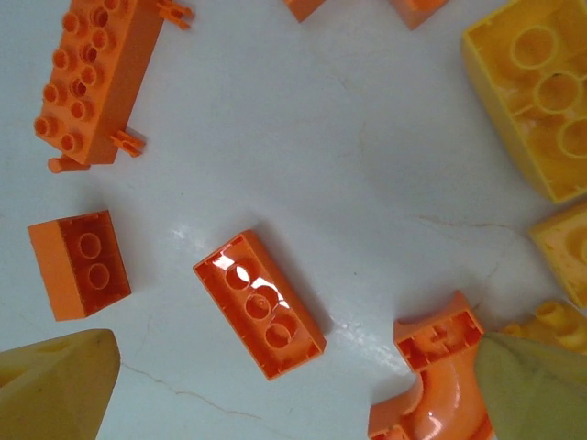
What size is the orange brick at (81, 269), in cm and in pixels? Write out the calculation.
Real size ≈ 4.7 cm
Edges: (67, 218), (94, 313)
Apparent size = √((94 - 67)² + (313 - 218)²) = 99 px
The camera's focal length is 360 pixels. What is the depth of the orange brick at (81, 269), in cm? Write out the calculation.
Distance from the camera = focal length · real size / apparent size = 360 · 4.7 / 99 = 17.1 cm
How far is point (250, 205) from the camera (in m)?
0.169
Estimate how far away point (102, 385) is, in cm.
8.9
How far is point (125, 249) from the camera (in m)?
0.192
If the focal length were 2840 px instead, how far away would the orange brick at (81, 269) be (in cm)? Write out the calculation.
Distance from the camera = focal length · real size / apparent size = 2840 · 4.7 / 99 = 134.8 cm
